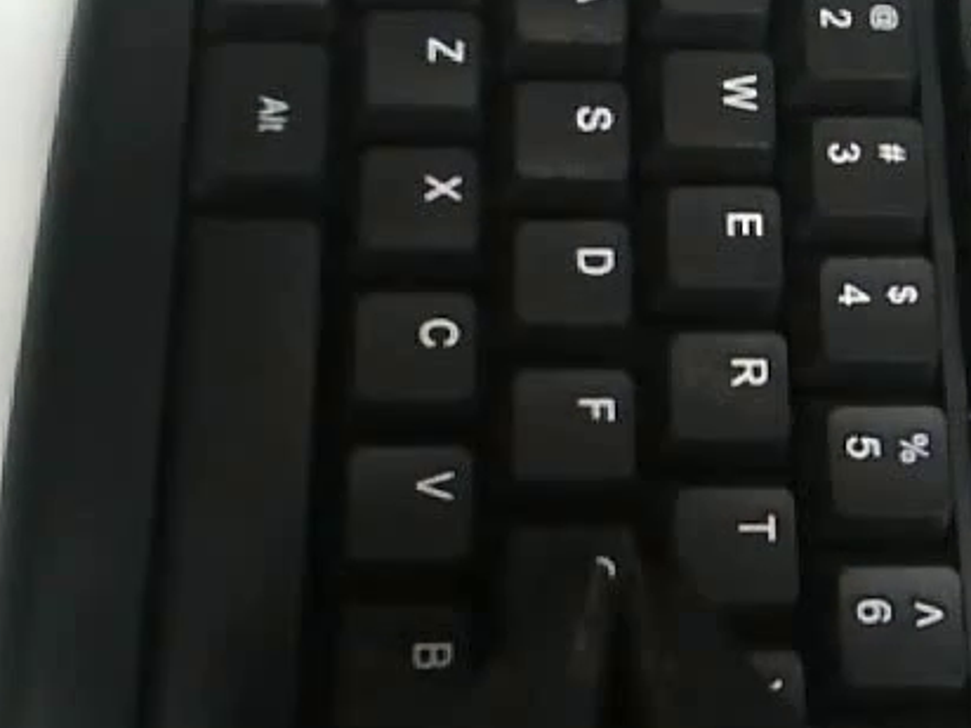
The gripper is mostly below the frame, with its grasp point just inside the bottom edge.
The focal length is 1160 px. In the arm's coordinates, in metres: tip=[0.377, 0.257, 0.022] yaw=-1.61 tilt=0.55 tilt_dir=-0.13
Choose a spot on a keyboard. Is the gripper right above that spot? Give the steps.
Keyboard: pixel (517, 213)
Spot straight below the gripper: (609, 694)
Error right in the picture ≈ -0.011 m
Error up in the picture ≈ 0.058 m
Picture right, in the arm's axes = (cos(yaw), sin(yaw)) = (cos(-1.61), sin(-1.61)) = (-0.039, -0.999)
Picture up, in the arm's axes = (-sin(yaw), cos(yaw)) = (0.999, -0.039)
Move = error right × picture right + error up × picture up = -0.011 × (-0.039, -0.999) + 0.058 × (0.999, -0.039) = (0.058, 0.009) m
Target = tip + move = (0.377, 0.257) + (0.058, 0.009) = (0.435, 0.266) m
Length of the move = √(0.058² + 0.009²) = 0.059 m
Lined up (within 0.02 m)? 0.059 ≥ 0.02, so no
